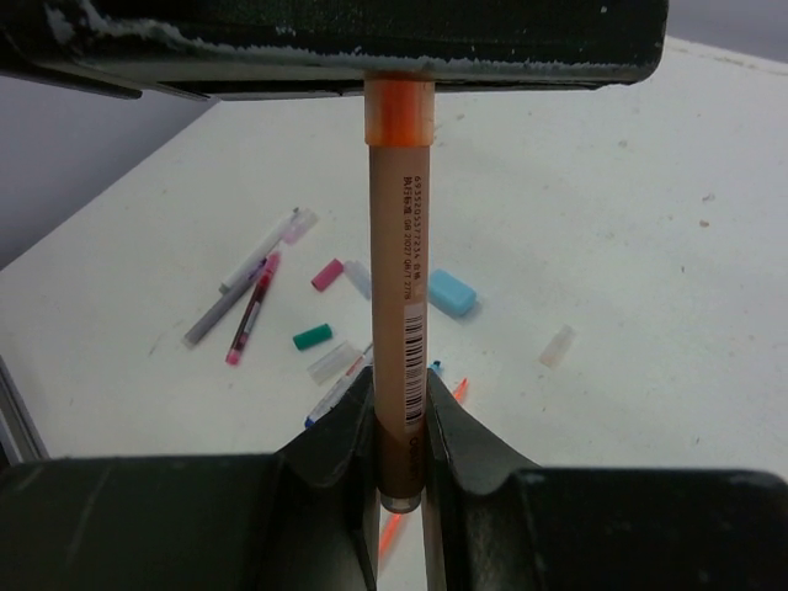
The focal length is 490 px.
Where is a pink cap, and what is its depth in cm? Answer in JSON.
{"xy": [333, 270], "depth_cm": 42.8}
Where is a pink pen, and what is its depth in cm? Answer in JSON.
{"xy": [248, 323], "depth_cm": 41.9}
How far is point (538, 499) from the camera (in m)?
0.04
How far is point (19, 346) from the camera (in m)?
0.48
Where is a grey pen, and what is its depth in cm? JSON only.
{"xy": [230, 296], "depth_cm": 43.7}
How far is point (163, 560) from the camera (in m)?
0.03
